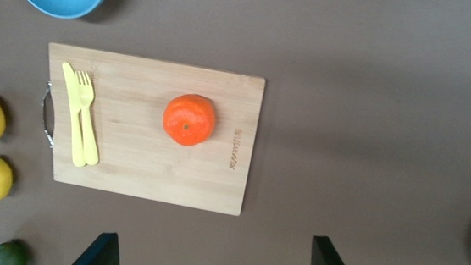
Query: In a smallest-to-largest lineup, would putting the orange near (189,113) after the cutting board near (144,164) be a mistake?
Result: Yes.
Query: When grasped by the same hand, would the cutting board near (144,164) stick out further from the fingers than the orange near (189,113)?
Result: Yes.
